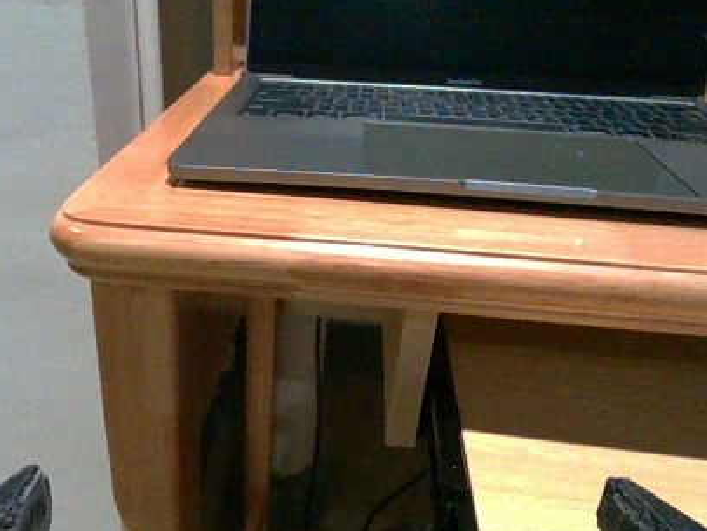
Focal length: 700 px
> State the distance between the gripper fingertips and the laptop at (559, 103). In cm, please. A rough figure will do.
Distance from the claw tips to the laptop at (559, 103) is estimated at 43 centimeters.
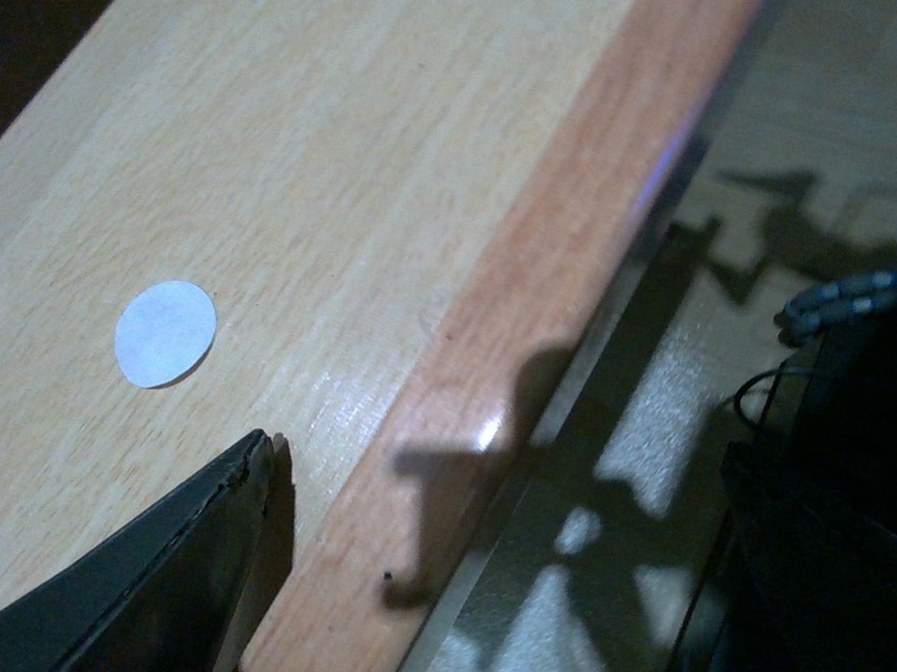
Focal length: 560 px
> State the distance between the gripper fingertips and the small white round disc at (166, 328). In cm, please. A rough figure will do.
Distance from the claw tips to the small white round disc at (166, 328) is estimated at 8 centimeters.
